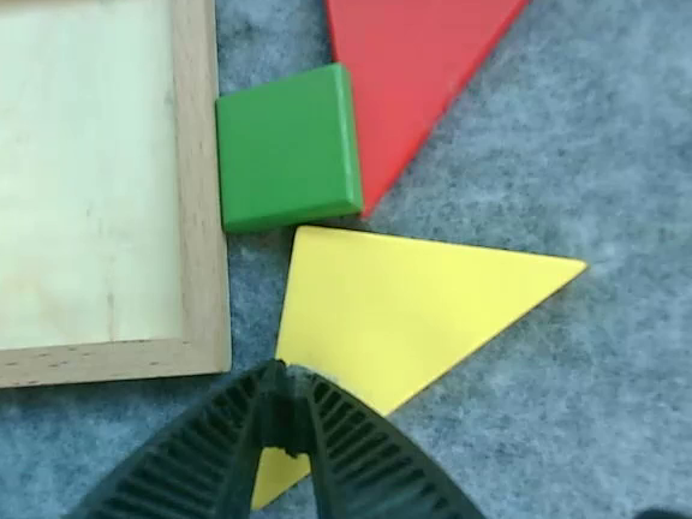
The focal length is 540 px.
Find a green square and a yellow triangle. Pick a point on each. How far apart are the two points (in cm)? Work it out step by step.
Green square: at (285, 130), depth ≈ 13.2 cm
Yellow triangle: at (386, 310), depth ≈ 12.6 cm
Difference in the image plane ≈ 5.0 cm
Depth difference = 13.2 − 12.6 = 0.6 cm
Distance = √(difference in the image plane² + depth difference²) = √(5.0² + 0.6²) = 5.0 cm
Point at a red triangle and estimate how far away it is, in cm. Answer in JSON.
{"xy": [410, 42], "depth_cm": 13.5}
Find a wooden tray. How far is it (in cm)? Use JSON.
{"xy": [76, 264], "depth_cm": 14.0}
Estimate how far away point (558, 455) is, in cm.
12.7
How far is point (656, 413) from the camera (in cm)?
12.7
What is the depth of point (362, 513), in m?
0.082
